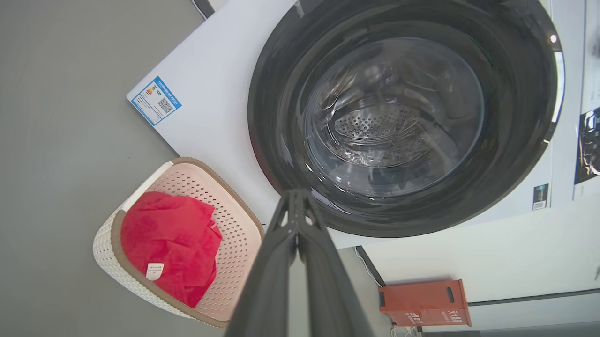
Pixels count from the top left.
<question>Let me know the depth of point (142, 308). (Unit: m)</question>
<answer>0.442</answer>
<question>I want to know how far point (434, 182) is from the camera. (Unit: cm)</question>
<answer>45.8</answer>
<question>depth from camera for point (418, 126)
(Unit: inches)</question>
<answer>17.1</answer>
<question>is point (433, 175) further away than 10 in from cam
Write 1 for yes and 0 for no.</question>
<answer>1</answer>
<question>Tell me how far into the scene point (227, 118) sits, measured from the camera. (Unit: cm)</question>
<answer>48.8</answer>
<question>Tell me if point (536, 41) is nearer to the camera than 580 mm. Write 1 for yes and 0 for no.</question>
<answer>1</answer>
